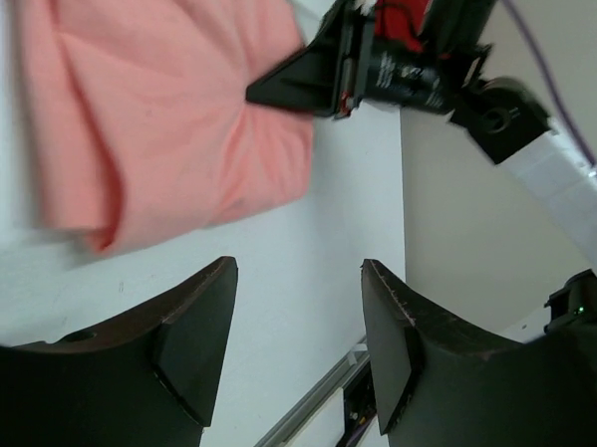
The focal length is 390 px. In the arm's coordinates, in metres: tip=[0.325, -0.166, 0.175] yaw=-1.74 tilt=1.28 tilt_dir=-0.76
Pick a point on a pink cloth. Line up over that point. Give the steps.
Pink cloth: at (155, 151)
Spot straight below the gripper: (58, 255)
Error right in the image ≈ 0.056 m
Error up in the image ≈ 0.070 m
Image right, in the arm's axes = (cos(yaw), sin(yaw)) = (cos(-1.74), sin(-1.74)) = (-0.168, -0.986)
Image up, in the arm's axes = (-sin(yaw), cos(yaw)) = (0.986, -0.168)
Move = error right × image right + error up × image up = 0.056 × (-0.168, -0.986) + 0.070 × (0.986, -0.168) = (0.060, -0.067) m
Goal = tip + move = (0.325, -0.166) + (0.060, -0.067) = (0.385, -0.233) m
Distance to move = √(0.060² + (-0.067)²) = 0.090 m
Already lined up (within 0.02 m)? 0.090 ≥ 0.02, so no
